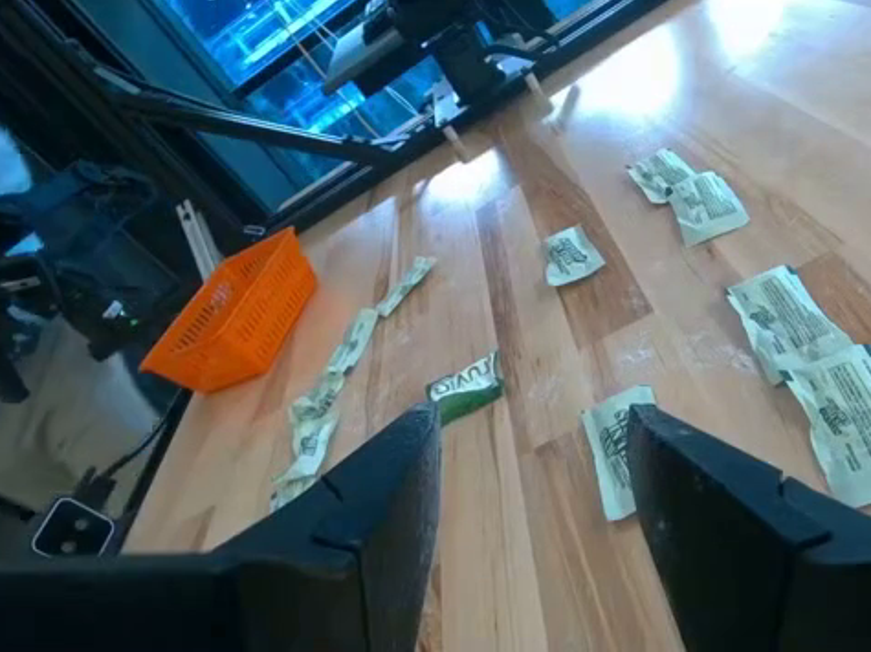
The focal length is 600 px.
which direction does the green packet @ column 464, row 389 need to be dragged to reach the orange bin @ column 220, row 343, right or left? Answer: left
The orange bin @ column 220, row 343 doesn't move. Which direction in the frame, up or down, does the pale green-and-white packet @ column 708, row 209 have to travel to reach it? Answer: down
left or right: which way must the pale green-and-white packet @ column 708, row 209 shift to be centred horizontally in the frame? Answer: left
